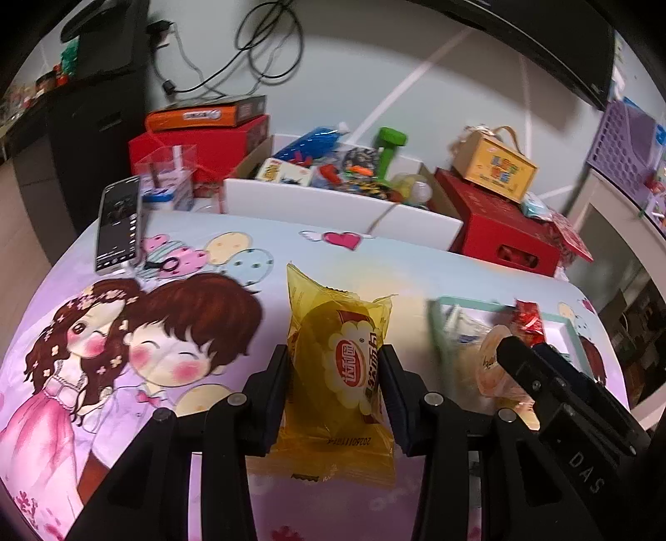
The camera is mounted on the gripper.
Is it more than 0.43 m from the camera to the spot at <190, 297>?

No

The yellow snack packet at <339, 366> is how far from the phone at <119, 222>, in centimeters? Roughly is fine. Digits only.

37

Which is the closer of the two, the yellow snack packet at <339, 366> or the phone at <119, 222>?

yellow snack packet

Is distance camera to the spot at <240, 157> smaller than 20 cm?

No

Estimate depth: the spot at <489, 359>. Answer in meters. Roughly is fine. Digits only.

0.15

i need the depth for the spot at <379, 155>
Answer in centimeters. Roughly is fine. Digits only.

57

